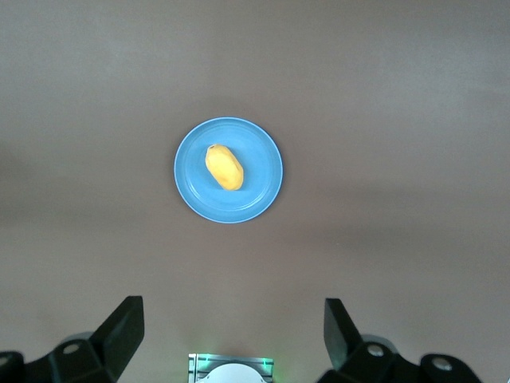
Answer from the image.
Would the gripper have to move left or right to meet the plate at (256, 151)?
Right.
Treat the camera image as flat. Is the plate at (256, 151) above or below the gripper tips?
Above.
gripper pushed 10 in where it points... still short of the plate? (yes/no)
Yes.
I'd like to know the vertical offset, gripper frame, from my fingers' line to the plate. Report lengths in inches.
Up by 3 in.
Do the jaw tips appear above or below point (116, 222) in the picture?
Below.
